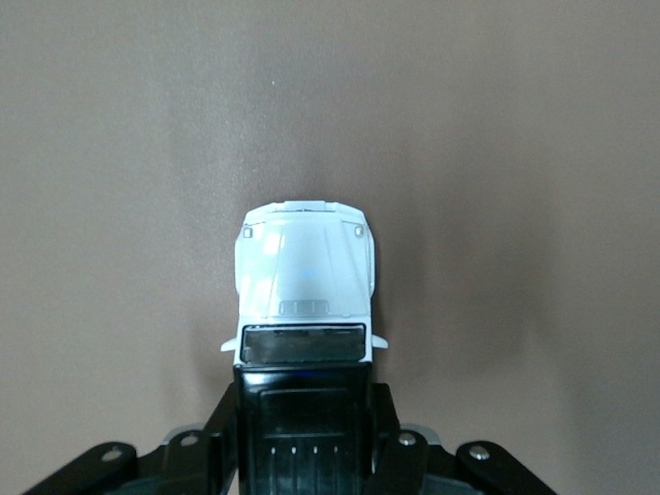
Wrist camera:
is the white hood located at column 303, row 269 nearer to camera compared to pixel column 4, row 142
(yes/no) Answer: yes
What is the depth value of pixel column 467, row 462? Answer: 10.2 cm
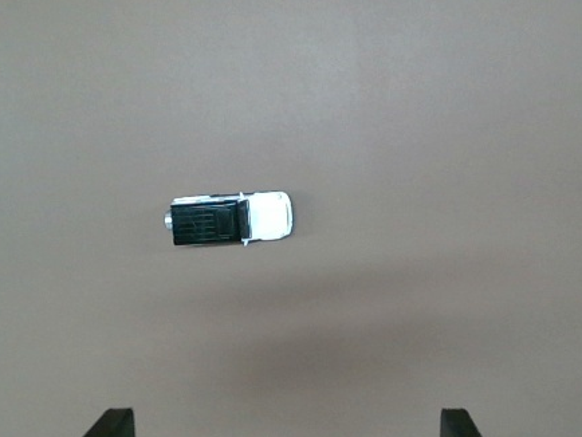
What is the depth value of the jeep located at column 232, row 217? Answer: 54.5 cm
